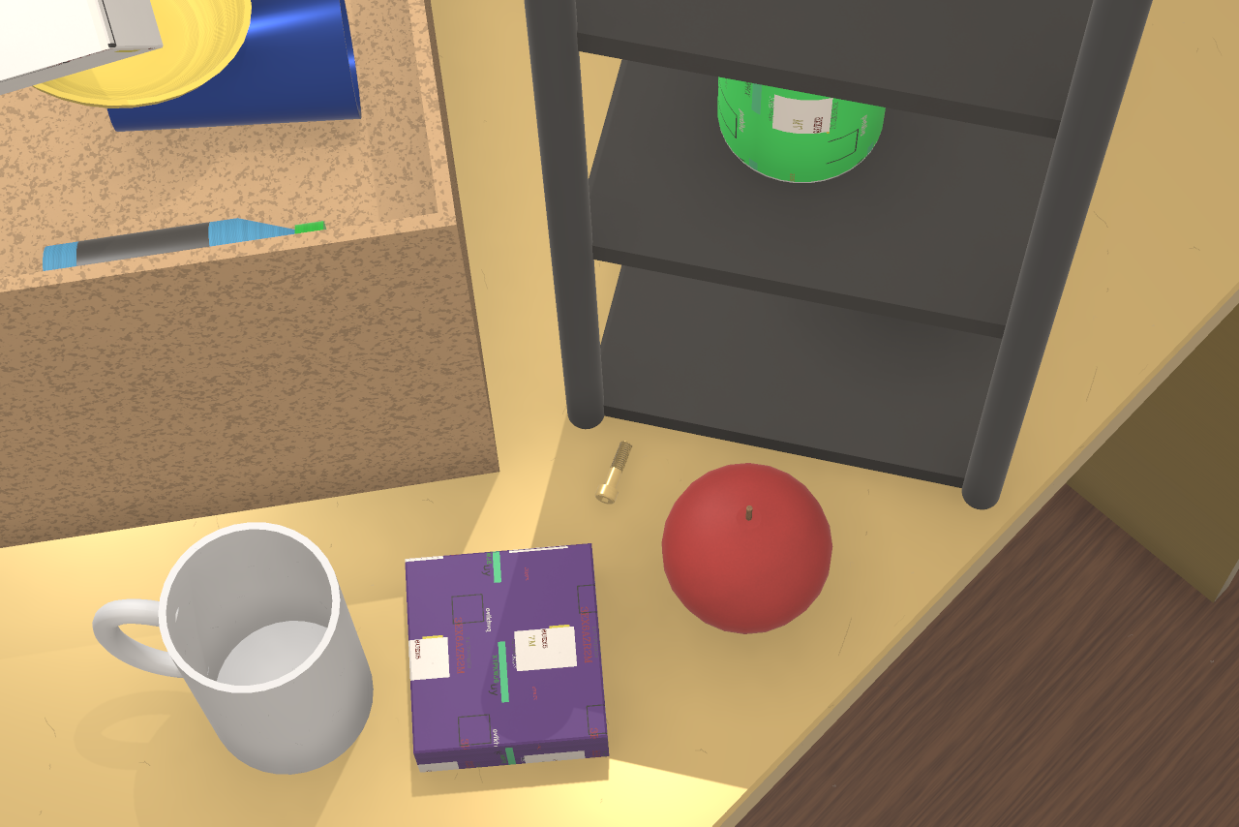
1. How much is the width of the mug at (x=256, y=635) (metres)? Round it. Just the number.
0.08
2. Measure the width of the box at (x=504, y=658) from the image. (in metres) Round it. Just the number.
0.08
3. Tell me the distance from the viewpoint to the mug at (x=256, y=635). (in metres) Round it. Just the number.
1.01
